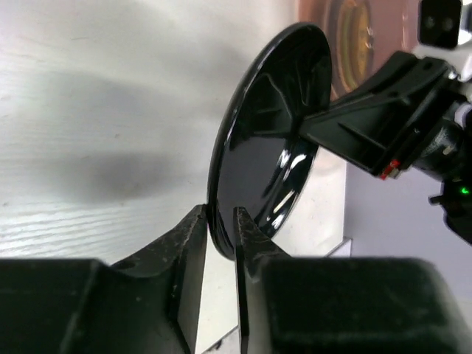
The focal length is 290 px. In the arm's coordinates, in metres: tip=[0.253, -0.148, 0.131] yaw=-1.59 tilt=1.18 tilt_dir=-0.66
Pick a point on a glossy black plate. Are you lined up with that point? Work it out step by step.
Glossy black plate: at (265, 147)
Spot straight below the gripper: (95, 197)
Gap right in the image ~ 0.068 m
Gap up in the image ~ 0.036 m
Image right, in the arm's axes = (cos(yaw), sin(yaw)) = (cos(-1.59), sin(-1.59)) = (-0.019, -1.000)
Image up, in the arm's axes = (-sin(yaw), cos(yaw)) = (1.000, -0.019)
Move = gap right * image right + gap up * image up = 0.068 * (-0.019, -1.000) + 0.036 * (1.000, -0.019) = (0.035, -0.069) m
Target = tip + move = (0.253, -0.148) + (0.035, -0.069) = (0.288, -0.217) m
Distance to move = sqrt(0.035**2 + (-0.069)**2) = 0.077 m
Lined up (within 0.02 m)? 0.077 >= 0.02, so no
